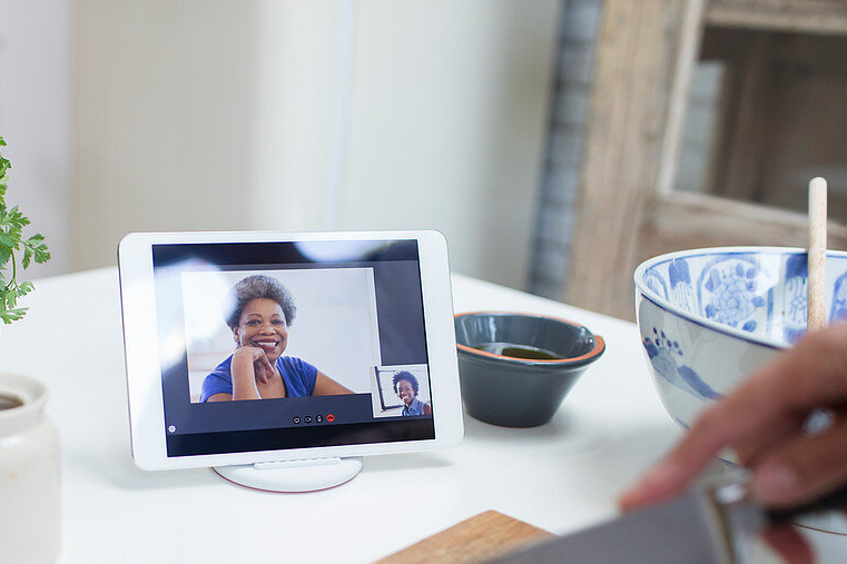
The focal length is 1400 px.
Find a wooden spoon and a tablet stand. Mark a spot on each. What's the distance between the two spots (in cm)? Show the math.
Wooden spoon: at (817, 251), depth ~ 91.6 cm
Tablet stand: at (293, 474), depth ~ 84.8 cm
Difference in the image plane ~ 37.0 cm
Depth difference = 91.6 - 84.8 = 6.8 cm
Total distance = sqrt(difference in the image plane**2 + depth difference**2) = sqrt(37.0**2 + 6.8**2) = 37.6 cm
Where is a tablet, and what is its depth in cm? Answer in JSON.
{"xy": [288, 347], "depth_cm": 84.5}
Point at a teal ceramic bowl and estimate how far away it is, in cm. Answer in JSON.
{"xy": [521, 365], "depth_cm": 89.7}
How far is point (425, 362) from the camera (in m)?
0.87
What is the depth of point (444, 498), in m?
0.85
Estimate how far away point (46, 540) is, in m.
0.74
